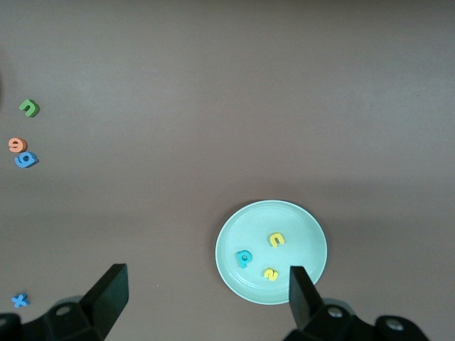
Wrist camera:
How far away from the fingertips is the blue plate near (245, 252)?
About 35.4 cm.
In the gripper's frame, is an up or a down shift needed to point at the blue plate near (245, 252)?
Down.
